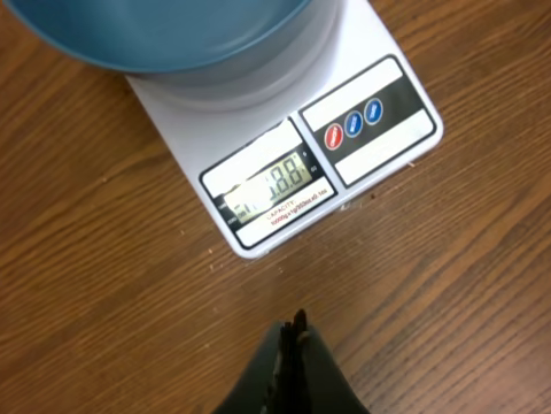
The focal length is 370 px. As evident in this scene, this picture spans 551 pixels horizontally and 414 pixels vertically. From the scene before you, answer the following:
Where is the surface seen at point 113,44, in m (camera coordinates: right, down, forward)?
(-0.087, -0.087, 0.205)

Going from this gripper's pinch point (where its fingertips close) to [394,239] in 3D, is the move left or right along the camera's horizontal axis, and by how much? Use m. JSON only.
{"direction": "right", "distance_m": 0.072}

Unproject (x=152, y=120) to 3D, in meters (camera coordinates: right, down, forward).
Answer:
(-0.076, -0.054, 0.236)

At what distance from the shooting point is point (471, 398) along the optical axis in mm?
228

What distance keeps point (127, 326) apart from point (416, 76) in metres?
0.244

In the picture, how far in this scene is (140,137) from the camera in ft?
0.847

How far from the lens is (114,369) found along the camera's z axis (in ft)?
0.828

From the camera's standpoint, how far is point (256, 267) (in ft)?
0.806

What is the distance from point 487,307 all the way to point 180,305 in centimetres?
19.8

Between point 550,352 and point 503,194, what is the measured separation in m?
0.104

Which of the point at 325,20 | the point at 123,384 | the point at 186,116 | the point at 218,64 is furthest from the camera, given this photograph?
the point at 123,384

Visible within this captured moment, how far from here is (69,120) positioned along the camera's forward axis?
26.4 centimetres

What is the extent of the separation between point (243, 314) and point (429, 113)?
0.173m

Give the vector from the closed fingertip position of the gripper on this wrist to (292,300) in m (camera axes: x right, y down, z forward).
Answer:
(0.006, 0.027, 0.147)

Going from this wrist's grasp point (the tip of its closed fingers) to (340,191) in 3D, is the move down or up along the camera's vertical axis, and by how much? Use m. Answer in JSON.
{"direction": "up", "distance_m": 0.043}

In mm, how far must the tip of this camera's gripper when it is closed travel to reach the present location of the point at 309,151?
148

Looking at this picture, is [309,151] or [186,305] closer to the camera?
[309,151]

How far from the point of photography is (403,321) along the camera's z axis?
23.4cm

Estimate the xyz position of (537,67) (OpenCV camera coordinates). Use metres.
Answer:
(0.171, -0.091, 0.231)

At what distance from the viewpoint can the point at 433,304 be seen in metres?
0.233

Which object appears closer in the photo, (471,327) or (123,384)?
(471,327)

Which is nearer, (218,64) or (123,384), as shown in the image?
(218,64)

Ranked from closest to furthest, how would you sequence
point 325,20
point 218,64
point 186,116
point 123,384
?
point 218,64, point 325,20, point 186,116, point 123,384

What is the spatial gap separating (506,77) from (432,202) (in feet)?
0.315

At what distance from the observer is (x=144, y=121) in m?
0.259

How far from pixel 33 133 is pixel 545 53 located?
1.145 ft

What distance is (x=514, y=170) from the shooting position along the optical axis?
0.230 m
